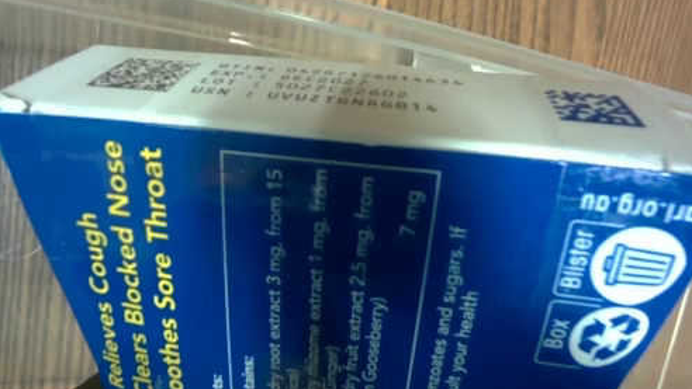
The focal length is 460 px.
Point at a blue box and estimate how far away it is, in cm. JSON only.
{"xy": [379, 252], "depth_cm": 5.0}
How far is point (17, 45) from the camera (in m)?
0.140
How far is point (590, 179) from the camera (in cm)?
4.3
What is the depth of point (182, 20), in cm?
15.5
